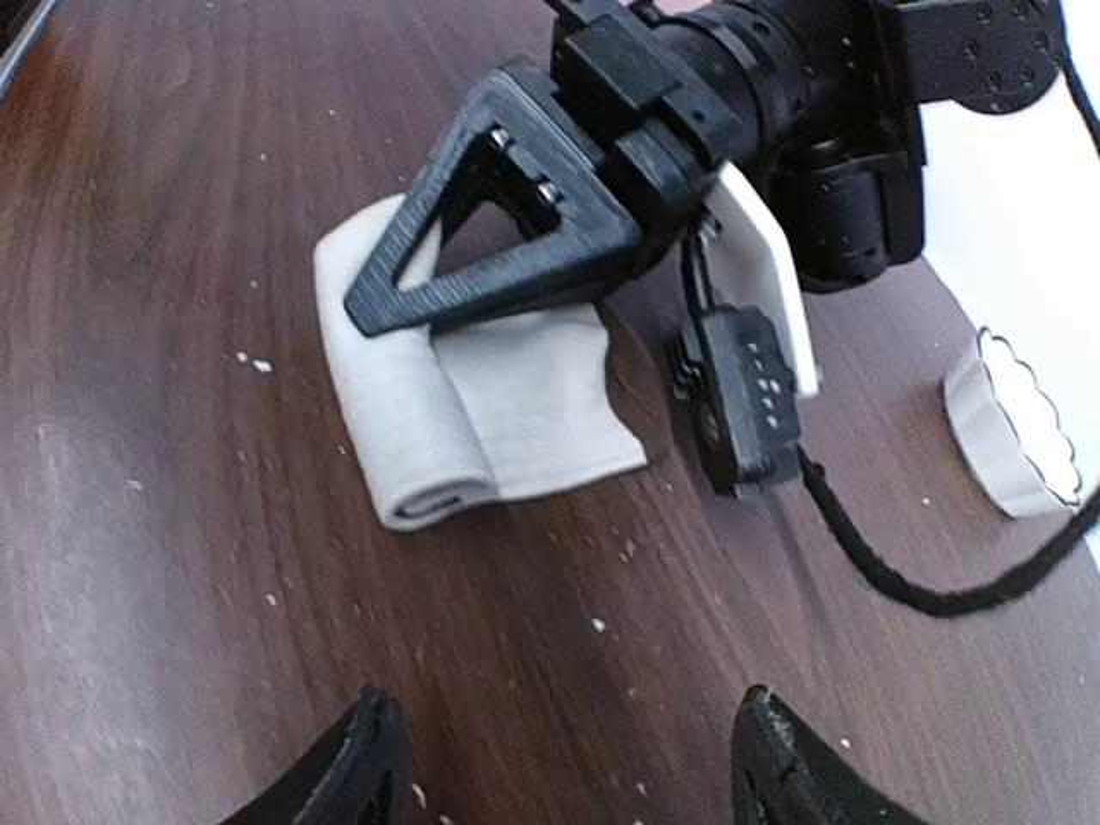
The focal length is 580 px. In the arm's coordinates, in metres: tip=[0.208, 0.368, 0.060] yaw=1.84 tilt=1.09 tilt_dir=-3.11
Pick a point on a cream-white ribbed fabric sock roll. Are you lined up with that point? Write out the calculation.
Cream-white ribbed fabric sock roll: pixel (490, 411)
Where the gripper would land if it went straight down: (485, 736)
Gap right in the image ≈ -0.006 m
Gap up in the image ≈ 0.091 m
Image right, in the arm's axes = (cos(yaw), sin(yaw)) = (cos(1.84), sin(1.84)) = (-0.266, 0.964)
Image up, in the arm's axes = (-sin(yaw), cos(yaw)) = (-0.964, -0.266)
Move = gap right × image right + gap up × image up = -0.006 × (-0.266, 0.964) + 0.091 × (-0.964, -0.266) = (-0.086, -0.030) m
New position = tip + move = (0.208, 0.368) + (-0.086, -0.030) = (0.122, 0.338) m
Length of the move = √((-0.086)² + (-0.030)²) = 0.091 m
Lined up (within 0.02 m)? 0.091 ≥ 0.02, so no
